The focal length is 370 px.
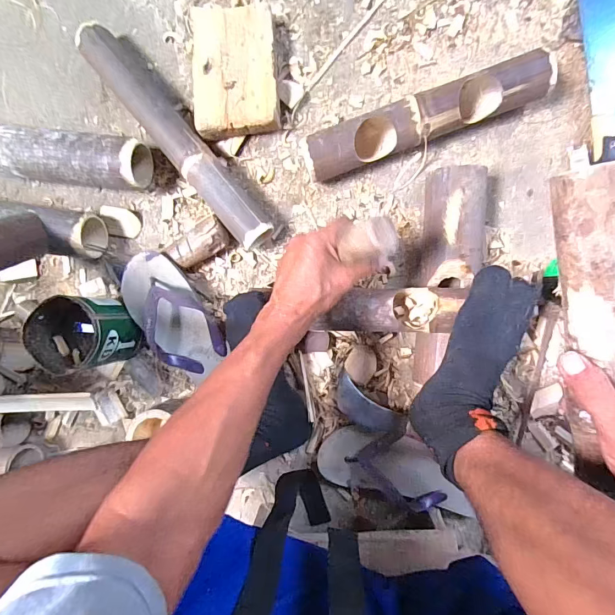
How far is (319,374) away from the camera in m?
0.554

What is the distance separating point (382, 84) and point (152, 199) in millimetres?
377

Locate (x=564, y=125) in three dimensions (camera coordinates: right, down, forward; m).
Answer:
(0.352, -0.250, 0.505)

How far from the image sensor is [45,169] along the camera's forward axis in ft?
1.673

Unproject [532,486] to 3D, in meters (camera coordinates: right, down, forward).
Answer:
(0.173, 0.138, 0.284)

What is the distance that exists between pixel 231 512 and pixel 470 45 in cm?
77.2

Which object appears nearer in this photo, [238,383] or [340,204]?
[238,383]

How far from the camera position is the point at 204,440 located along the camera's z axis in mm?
303

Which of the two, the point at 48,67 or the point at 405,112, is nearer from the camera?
the point at 405,112

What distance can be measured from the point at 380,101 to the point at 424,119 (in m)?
0.092

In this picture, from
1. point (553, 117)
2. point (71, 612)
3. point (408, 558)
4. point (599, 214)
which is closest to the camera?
point (71, 612)

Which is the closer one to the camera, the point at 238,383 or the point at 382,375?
the point at 238,383

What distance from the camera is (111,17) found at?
1.767 ft

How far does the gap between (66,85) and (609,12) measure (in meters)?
0.769

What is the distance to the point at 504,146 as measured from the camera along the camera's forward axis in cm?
51.3

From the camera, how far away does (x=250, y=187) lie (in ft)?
1.807

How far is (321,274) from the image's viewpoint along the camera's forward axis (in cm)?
38.6

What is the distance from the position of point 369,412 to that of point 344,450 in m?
0.071

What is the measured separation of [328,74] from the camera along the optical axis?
1.715ft

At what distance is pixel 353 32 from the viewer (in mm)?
518

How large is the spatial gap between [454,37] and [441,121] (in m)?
0.142

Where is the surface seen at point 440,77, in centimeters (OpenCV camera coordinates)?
(18.7, -32.1, 51.5)

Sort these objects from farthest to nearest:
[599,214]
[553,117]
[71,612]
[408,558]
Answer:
[553,117], [408,558], [599,214], [71,612]
